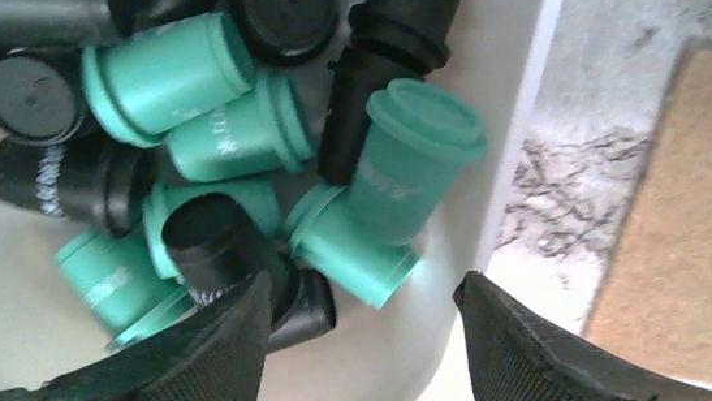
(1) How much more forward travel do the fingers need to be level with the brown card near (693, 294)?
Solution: Around 0.048m forward.
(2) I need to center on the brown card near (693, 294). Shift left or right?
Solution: That's right.
